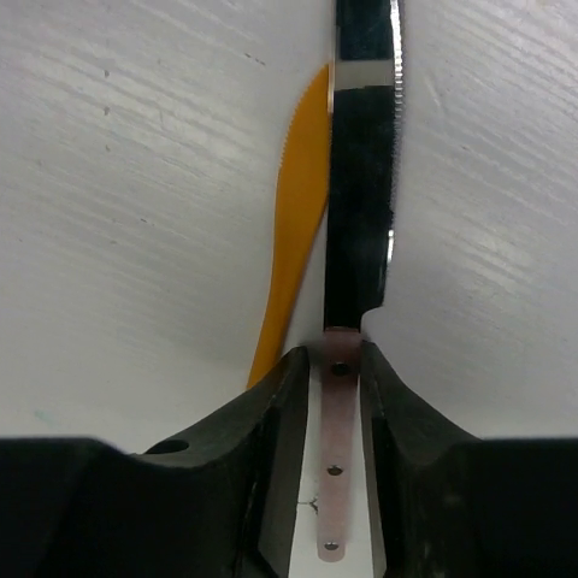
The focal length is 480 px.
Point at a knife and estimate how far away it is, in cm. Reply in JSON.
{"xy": [365, 90], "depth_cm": 10.9}
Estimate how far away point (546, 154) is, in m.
0.119
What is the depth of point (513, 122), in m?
0.115
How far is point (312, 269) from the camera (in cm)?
13.3
